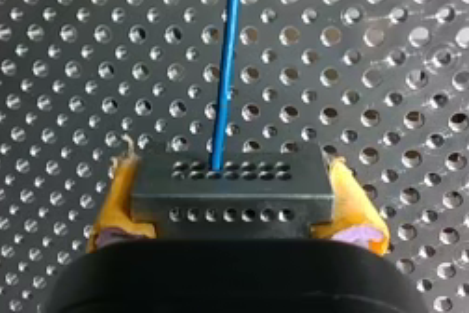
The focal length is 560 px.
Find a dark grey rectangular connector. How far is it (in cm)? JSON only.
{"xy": [259, 200], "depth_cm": 10.9}
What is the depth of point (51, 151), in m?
0.329
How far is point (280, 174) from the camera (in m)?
0.116
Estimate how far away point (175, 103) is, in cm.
30.2
